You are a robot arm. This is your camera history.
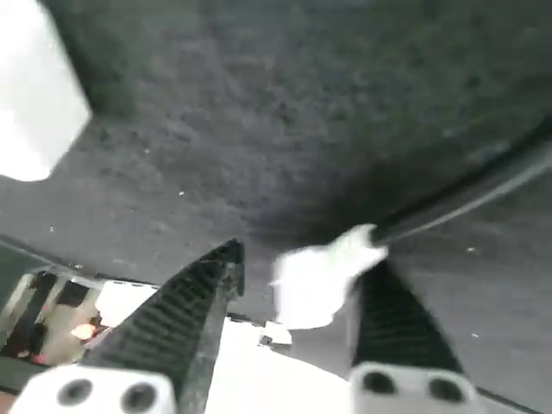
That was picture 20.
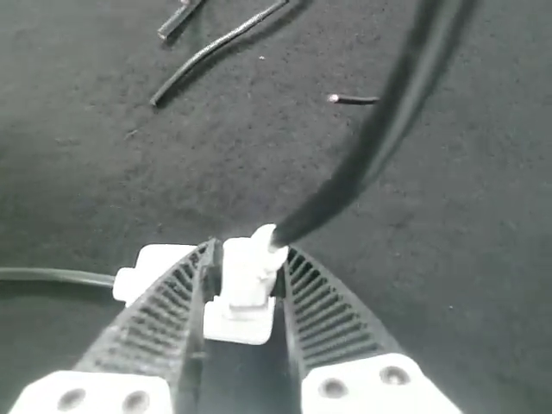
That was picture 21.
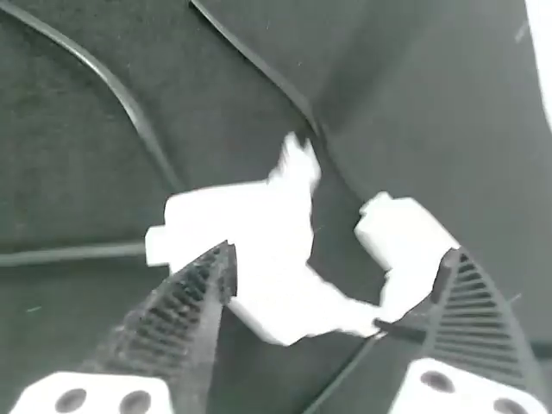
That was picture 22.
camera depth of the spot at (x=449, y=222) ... 25.2 centimeters.
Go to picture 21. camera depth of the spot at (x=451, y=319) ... 15.0 centimeters.
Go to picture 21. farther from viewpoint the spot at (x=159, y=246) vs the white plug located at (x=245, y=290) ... The spot at (x=159, y=246).
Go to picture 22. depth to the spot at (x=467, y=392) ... 7.0 centimeters.
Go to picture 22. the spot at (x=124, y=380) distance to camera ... 7.4 centimeters.
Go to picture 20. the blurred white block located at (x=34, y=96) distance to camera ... 7.4 centimeters.
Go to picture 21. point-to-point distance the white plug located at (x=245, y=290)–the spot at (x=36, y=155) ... 11.3 centimeters.
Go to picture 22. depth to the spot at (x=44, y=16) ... 14.4 centimeters.
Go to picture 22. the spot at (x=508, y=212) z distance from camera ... 28.8 centimeters.
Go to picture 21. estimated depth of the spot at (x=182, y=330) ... 9.0 centimeters.
